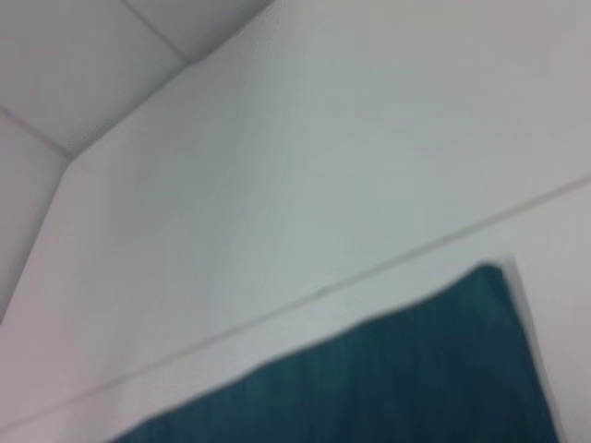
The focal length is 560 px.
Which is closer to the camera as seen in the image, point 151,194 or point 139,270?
point 139,270

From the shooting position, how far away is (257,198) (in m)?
0.618

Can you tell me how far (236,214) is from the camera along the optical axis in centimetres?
62.9

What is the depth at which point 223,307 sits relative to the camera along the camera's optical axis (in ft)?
1.809

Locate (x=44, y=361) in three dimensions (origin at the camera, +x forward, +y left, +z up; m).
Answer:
(0.765, 0.347, -0.186)

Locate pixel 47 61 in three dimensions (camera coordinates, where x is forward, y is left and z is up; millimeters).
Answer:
(1014, 455, 292)

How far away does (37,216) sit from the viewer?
1.126 m

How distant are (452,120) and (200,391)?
12.70 inches

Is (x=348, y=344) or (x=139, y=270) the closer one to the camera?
(x=348, y=344)

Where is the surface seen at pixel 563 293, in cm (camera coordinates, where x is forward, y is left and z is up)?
(32.8, -15.2, -4.0)

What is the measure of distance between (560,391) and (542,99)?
0.219 m

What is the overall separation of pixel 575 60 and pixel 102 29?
788mm

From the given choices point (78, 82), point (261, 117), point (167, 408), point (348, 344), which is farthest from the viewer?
point (78, 82)

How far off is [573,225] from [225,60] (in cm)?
68.1

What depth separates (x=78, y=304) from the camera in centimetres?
79.2

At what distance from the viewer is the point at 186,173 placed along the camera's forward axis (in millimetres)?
780

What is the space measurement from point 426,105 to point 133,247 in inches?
17.91

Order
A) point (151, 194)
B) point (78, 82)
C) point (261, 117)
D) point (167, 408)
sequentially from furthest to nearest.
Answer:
point (78, 82)
point (151, 194)
point (261, 117)
point (167, 408)

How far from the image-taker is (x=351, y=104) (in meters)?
0.587

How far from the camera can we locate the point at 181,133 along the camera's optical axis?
2.859 feet

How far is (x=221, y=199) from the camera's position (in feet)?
2.203

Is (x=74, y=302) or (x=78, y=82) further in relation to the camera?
(x=78, y=82)

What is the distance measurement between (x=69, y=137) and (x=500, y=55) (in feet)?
3.167
